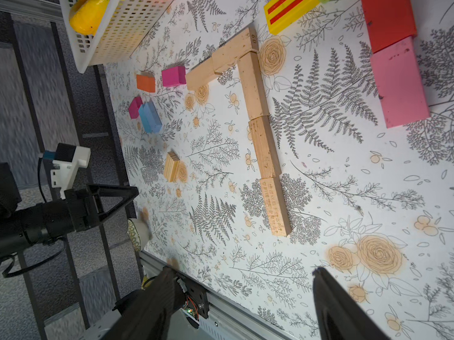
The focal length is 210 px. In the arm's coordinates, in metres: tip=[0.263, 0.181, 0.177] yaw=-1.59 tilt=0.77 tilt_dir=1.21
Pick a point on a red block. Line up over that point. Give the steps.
Red block: pixel (387, 12)
Spot straight below the gripper: (352, 185)
Offset right in the image ≈ 0.015 m
Offset up in the image ≈ 0.143 m
Image right, in the arm's axes = (cos(yaw), sin(yaw)) = (cos(-1.59), sin(-1.59)) = (-0.019, -1.000)
Image up, in the arm's axes = (-sin(yaw), cos(yaw)) = (1.000, -0.019)
Move = offset right × image right + offset up × image up = 0.015 × (-0.019, -1.000) + 0.143 × (1.000, -0.019) = (0.143, -0.018) m
New position = tip + move = (0.263, 0.181) + (0.143, -0.018) = (0.406, 0.163) m
Distance to move = √(0.143² + (-0.018)²) = 0.144 m
Lined up before moving (within 0.02 m)? 0.144 ≥ 0.02, so no
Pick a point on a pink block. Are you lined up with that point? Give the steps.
Pink block: pixel (399, 85)
Spot straight below the gripper: (352, 185)
Offset right in the image ≈ 0.029 m
Offset up in the image ≈ 0.091 m
Image right, in the arm's axes = (cos(yaw), sin(yaw)) = (cos(-1.59), sin(-1.59)) = (-0.019, -1.000)
Image up, in the arm's axes = (-sin(yaw), cos(yaw)) = (1.000, -0.019)
Move = offset right × image right + offset up × image up = 0.029 × (-0.019, -1.000) + 0.091 × (1.000, -0.019) = (0.090, -0.031) m
New position = tip + move = (0.263, 0.181) + (0.090, -0.031) = (0.353, 0.150) m
Distance to move = √(0.090² + (-0.031)²) = 0.095 m
Lined up (within 0.02 m)? 0.095 ≥ 0.02, so no
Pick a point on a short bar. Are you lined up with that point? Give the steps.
Short bar: pixel (224, 62)
Spot straight below the gripper: (352, 185)
Offset right in the image ≈ -0.174 m
Offset up in the image ≈ 0.135 m
Image right, in the arm's axes = (cos(yaw), sin(yaw)) = (cos(-1.59), sin(-1.59)) = (-0.019, -1.000)
Image up, in the arm's axes = (-sin(yaw), cos(yaw)) = (1.000, -0.019)
Move = offset right × image right + offset up × image up = -0.174 × (-0.019, -1.000) + 0.135 × (1.000, -0.019) = (0.138, 0.171) m
New position = tip + move = (0.263, 0.181) + (0.138, 0.171) = (0.401, 0.352) m
Distance to move = √(0.138² + 0.171²) = 0.220 m
Lined up (within 0.02 m)? 0.220 ≥ 0.02, so no
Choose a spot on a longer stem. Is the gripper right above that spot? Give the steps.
Longer stem: pixel (263, 147)
Spot straight below the gripper: (352, 185)
Offset right in the image ≈ -0.104 m
Offset up in the image ≈ 0.029 m
Image right, in the arm's axes = (cos(yaw), sin(yaw)) = (cos(-1.59), sin(-1.59)) = (-0.019, -1.000)
Image up, in the arm's axes = (-sin(yaw), cos(yaw)) = (1.000, -0.019)
Move = offset right × image right + offset up × image up = -0.104 × (-0.019, -1.000) + 0.029 × (1.000, -0.019) = (0.031, 0.103) m
New position = tip + move = (0.263, 0.181) + (0.031, 0.103) = (0.294, 0.284) m
Distance to move = √(0.031² + 0.103²) = 0.108 m
Lined up (within 0.02 m)? 0.108 ≥ 0.02, so no
